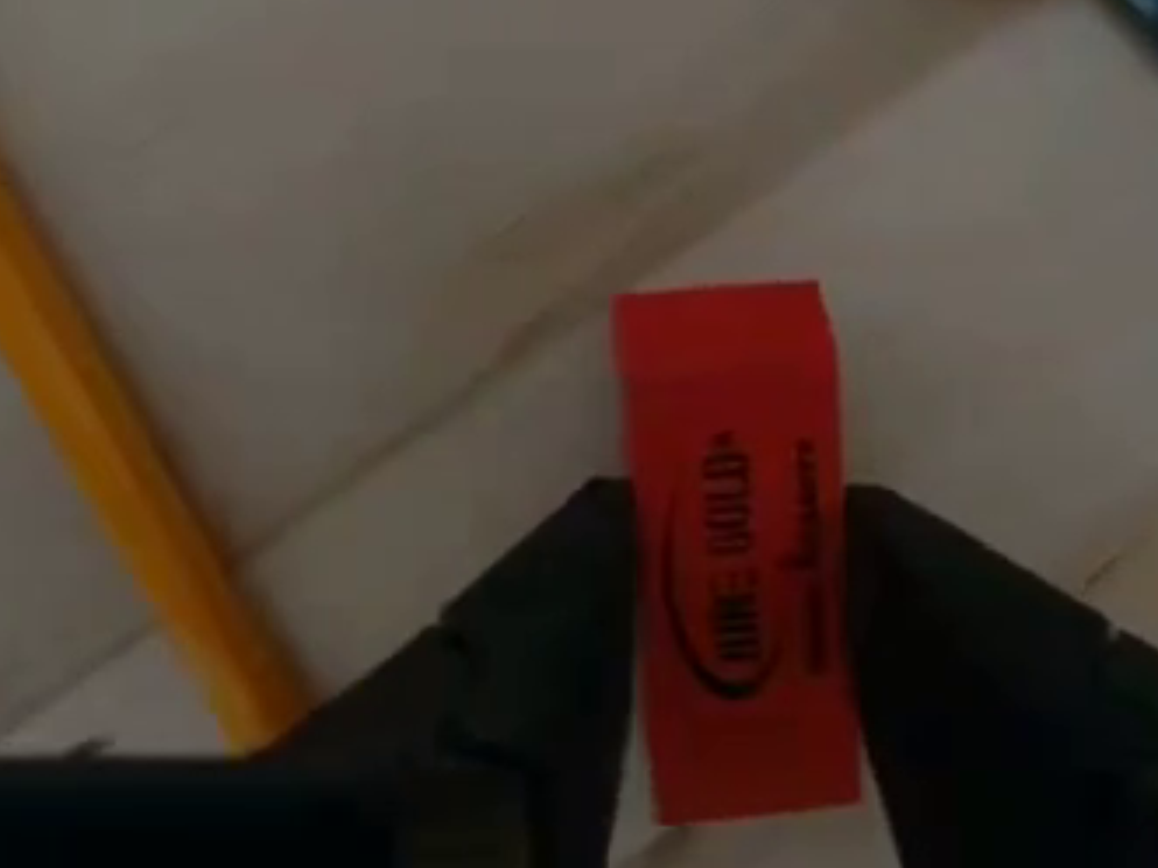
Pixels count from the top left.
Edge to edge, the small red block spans 1.7 centimeters.
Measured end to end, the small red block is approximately 4.4 centimeters.
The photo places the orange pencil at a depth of 9.4 centimeters.
